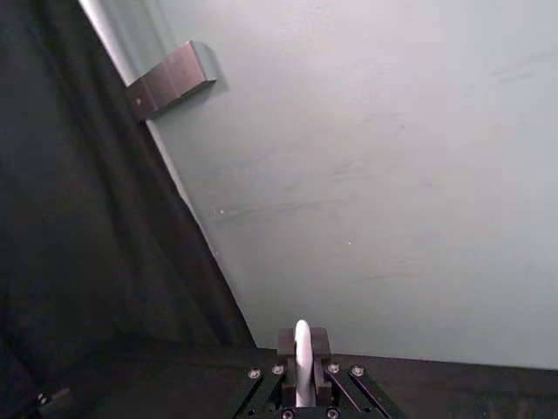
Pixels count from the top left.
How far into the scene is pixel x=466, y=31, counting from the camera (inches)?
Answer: approx. 20.7 inches
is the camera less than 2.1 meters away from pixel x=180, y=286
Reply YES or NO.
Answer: YES
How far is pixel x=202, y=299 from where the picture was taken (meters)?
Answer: approx. 0.982 meters
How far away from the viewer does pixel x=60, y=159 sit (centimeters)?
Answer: approx. 80.7 centimeters
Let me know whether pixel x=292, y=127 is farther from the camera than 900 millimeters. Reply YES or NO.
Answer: NO
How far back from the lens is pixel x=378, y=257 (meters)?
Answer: approx. 0.748 meters
